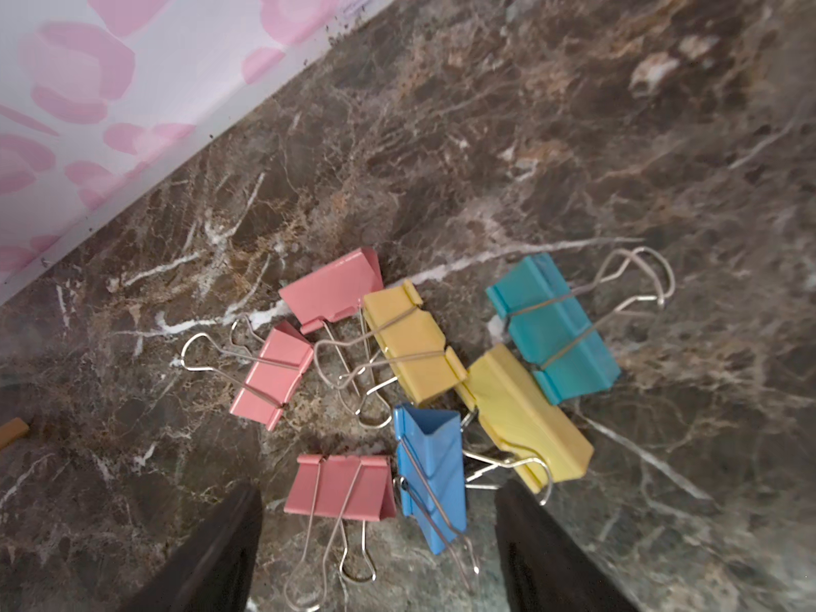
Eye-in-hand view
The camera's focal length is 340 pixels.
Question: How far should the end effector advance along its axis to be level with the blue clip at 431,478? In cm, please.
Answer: Roughly 2.9cm.

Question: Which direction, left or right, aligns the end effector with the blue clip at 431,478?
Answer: Should be right.

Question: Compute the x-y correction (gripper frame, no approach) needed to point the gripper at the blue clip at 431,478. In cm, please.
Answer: Move 2.2cm to the right and 2.7cm down.

